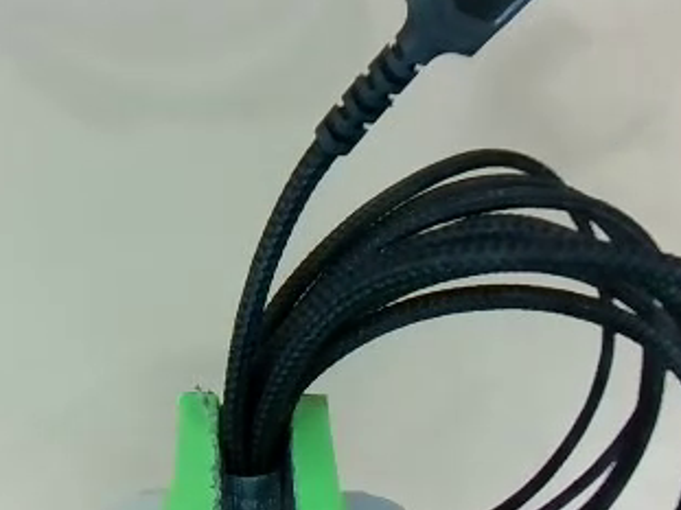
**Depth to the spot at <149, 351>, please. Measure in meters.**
0.30 m

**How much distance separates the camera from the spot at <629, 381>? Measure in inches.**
13 in

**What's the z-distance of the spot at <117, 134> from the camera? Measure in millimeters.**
264 mm

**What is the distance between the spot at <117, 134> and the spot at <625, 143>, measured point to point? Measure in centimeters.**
19 cm

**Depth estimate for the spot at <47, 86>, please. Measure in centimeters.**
25 cm

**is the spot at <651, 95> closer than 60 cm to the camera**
Yep

